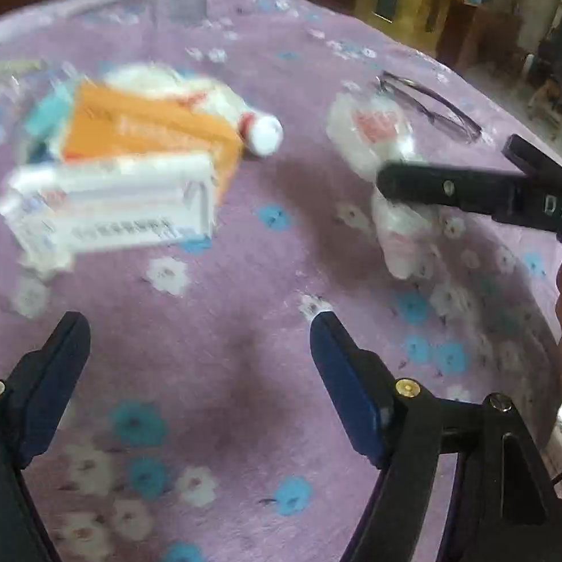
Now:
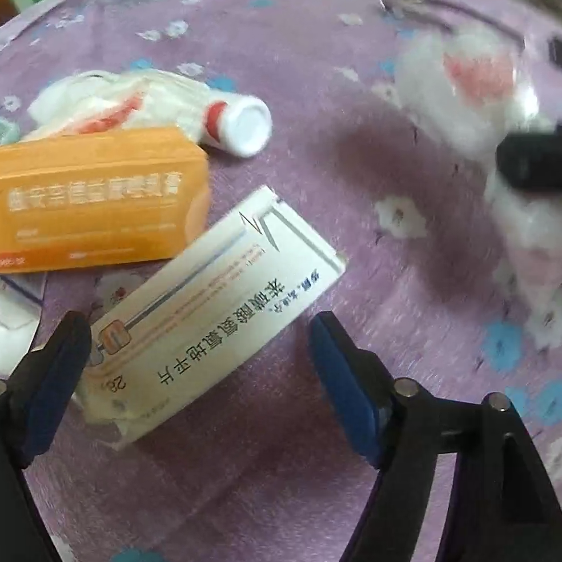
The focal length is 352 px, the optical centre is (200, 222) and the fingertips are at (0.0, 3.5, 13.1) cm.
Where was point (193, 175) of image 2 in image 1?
[230, 151]
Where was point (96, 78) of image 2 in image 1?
[166, 72]
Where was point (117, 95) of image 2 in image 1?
[188, 86]
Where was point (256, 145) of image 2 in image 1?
[268, 150]
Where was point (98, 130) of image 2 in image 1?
[173, 104]
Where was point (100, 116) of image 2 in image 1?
[174, 97]
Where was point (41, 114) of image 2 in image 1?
[121, 83]
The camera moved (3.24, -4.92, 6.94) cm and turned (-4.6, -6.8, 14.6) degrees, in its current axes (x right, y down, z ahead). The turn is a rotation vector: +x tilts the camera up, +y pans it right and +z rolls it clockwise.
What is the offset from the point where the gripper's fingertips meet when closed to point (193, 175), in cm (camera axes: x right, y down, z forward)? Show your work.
Match in image 1: (230, 151)
Lens distortion: small
Without the rotation = (230, 151) rotated by (4.6, 6.8, -14.6) degrees = (250, 109)
Shift in y = 109 - 175 = -66 px
Pixels from centre = 109 - 222 = -113 px
Depth = (focal length * move down - pixels from centre * move ahead) / shift = (352 * (-4.92) - (-113) * 6.94) / (-66) = (-1731.84 - (-784.22)) / (-66) = -947.62 / (-66) = 14.4 cm
Right of the camera = (x - centre x) * depth / focal length = (193 - 200) * 14.4 / 352 = -0.3 cm
Down from the camera = (y - centre y) * depth / focal length = (175 - 222) * 14.4 / 352 = -1.9 cm
Offset = (right, down, depth) - fingertips = (-0.3, -1.9, 14.4) - (0.0, 3.5, 13.1) = (-0.3, -5.4, 1.3) cm
Between the fingers? no
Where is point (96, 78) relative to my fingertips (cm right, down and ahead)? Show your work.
Match in image 1: (166, 72)
Lens distortion: large, but it has little effect on this depth
Without the rotation = (166, 72) rotated by (4.6, 6.8, -14.6) degrees = (166, 48)
Shift in x = 166 - 96 = 70 px
Pixels from centre = 166 - 200 = -34 px
Depth = (focal length * move right - pixels from centre * move ahead) / shift = (352 * 3.24 - (-34) * 6.94) / 70 = (1140.48 - (-235.96)) / 70 = 1376.44 / 70 = 19.7 cm
Right of the camera: about -6.4 cm
Down from the camera: about -8.9 cm
Offset = (right, down, depth) - fingertips = (-6.4, -8.9, 19.7) - (0.0, 3.5, 13.1) = (-6.4, -12.4, 6.6) cm
Between the fingers? no
